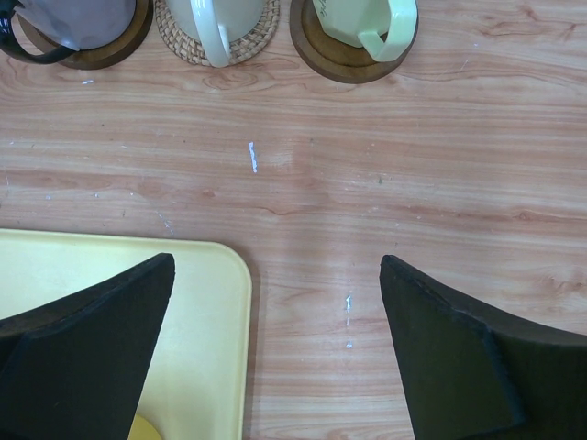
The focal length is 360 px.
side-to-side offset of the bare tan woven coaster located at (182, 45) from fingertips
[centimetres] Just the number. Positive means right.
-8.6
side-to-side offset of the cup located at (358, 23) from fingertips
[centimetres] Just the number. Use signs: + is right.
+5.4
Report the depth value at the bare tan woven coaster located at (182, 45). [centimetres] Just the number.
30.0
